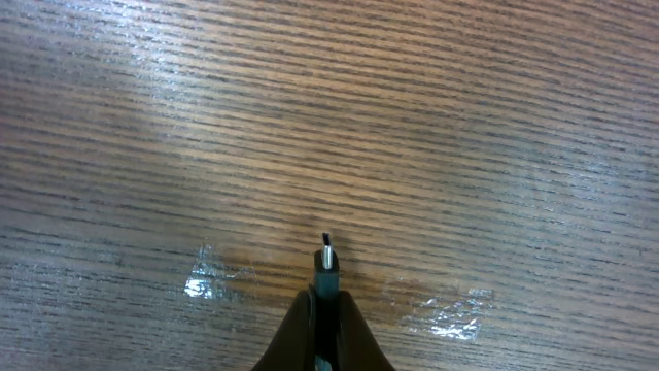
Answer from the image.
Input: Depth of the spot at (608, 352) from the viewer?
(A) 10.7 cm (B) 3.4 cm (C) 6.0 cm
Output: A
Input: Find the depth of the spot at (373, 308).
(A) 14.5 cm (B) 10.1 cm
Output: B
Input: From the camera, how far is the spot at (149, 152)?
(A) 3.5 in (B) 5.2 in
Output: A
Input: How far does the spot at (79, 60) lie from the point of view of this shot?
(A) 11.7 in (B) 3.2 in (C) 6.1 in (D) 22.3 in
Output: B
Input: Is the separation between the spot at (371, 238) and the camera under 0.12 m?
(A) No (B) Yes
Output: B
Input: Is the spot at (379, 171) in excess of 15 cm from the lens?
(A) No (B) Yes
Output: A
